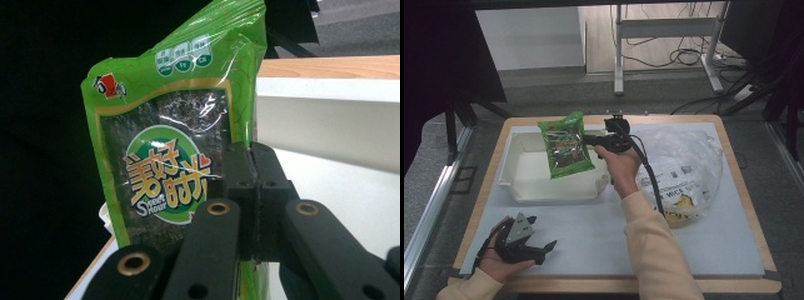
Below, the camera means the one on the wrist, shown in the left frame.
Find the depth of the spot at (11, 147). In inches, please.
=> 36.2 in
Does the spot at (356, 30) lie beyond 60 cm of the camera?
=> Yep
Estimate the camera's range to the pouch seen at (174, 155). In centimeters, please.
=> 12.7 cm
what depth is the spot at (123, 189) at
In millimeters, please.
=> 137 mm
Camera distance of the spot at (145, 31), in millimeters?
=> 1105 mm
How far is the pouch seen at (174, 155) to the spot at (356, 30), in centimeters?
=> 158.8 cm
